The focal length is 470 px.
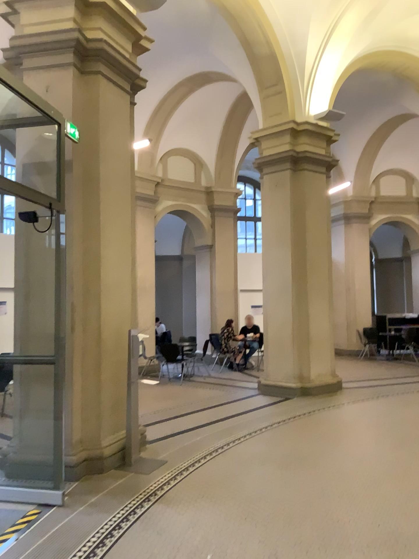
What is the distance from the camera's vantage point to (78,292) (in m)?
4.59

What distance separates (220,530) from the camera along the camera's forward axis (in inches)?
128

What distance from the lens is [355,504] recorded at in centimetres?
365

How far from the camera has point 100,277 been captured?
15.7ft

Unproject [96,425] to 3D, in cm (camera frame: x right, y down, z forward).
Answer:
(-113, 146, 461)

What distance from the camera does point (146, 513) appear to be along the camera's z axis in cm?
355

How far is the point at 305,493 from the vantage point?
3.84 meters

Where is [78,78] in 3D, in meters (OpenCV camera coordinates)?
(-1.31, -1.98, 4.62)

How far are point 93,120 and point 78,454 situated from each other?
3328mm

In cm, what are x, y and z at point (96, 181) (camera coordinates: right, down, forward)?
(-118, -100, 482)

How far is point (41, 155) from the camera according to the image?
454 centimetres

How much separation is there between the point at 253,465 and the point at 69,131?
12.0ft

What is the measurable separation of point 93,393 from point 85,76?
3.18 meters

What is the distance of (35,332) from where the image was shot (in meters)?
4.50

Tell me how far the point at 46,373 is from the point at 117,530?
5.71 ft

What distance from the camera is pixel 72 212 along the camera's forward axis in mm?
4543

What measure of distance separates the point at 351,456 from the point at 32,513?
9.78 feet
